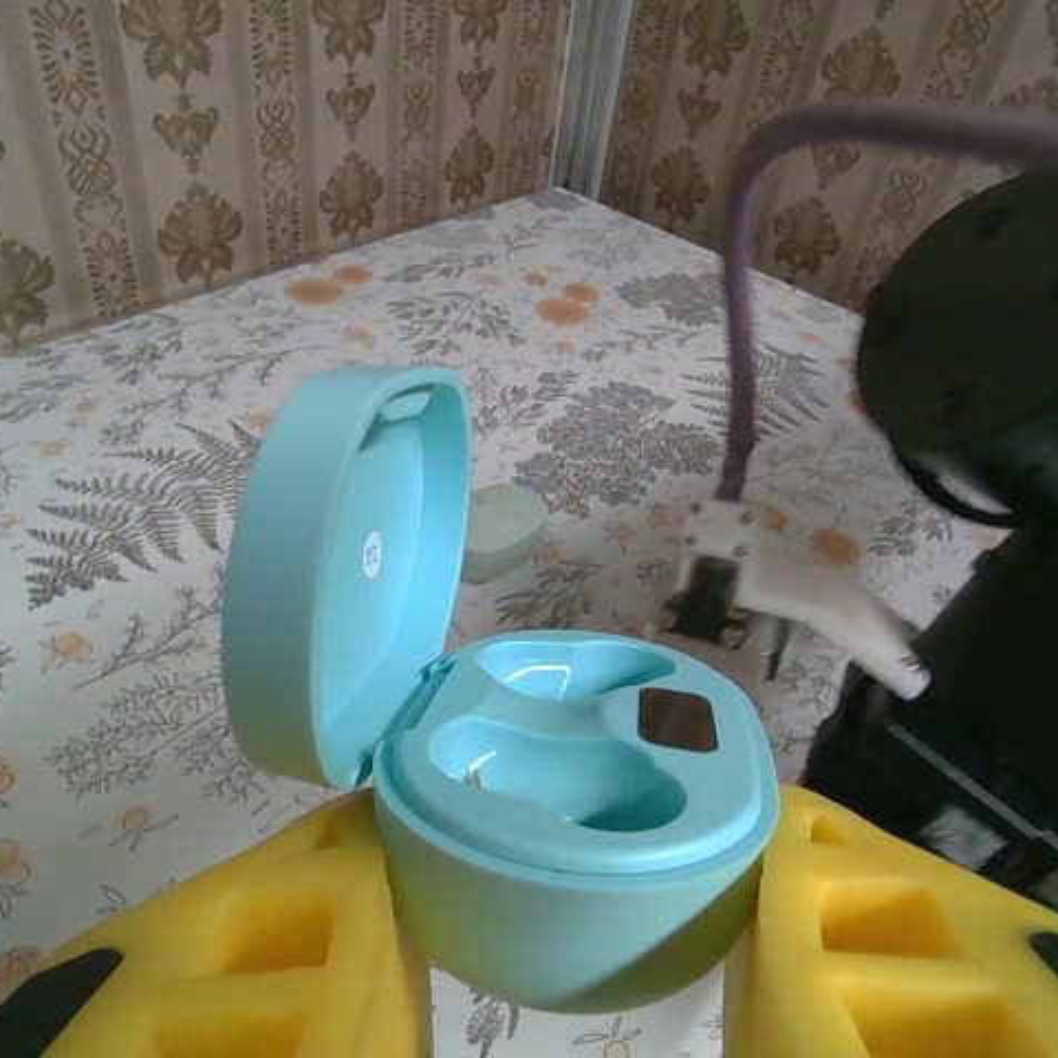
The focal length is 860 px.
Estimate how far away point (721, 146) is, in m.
0.81
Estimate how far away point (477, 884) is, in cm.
6.8
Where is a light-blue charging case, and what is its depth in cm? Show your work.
Position in the image: (576, 854)
Opposite edges: (256, 459), (712, 964)
Size in the image = √((712 - 256)² + (964 - 459)²) = 680 px
Actual size ≈ 5.7 cm
Depth = focal length × actual size / size in the image = 860 × 5.7 / 680 = 7.2 cm
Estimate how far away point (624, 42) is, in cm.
81.6
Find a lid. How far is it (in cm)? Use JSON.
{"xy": [360, 644], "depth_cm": 9.6}
